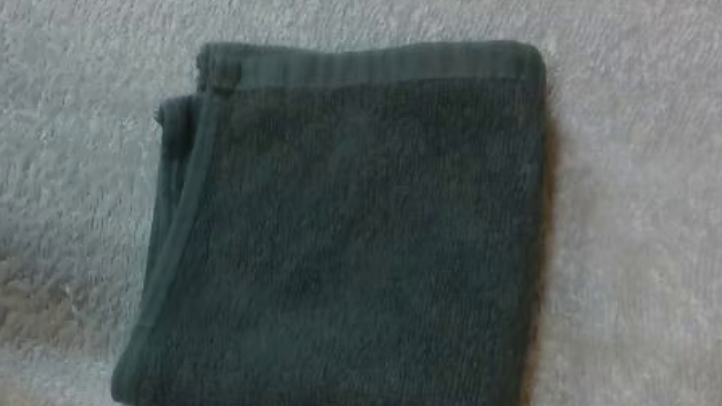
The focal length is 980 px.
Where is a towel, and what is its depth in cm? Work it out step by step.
Position in the image: (340, 294)
Edge pixels: (156, 204), (537, 260)
Size in pixels = sqrt((537 - 156)^2 + (260 - 204)^2) = 385 px
True size: about 14.6 cm
Distance from the camera = focal length * true size / size in pixels = 980 * 14.6 / 385 = 37.2 cm
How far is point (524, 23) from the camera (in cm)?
35.8
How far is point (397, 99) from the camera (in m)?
0.37
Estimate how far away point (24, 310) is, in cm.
39.5
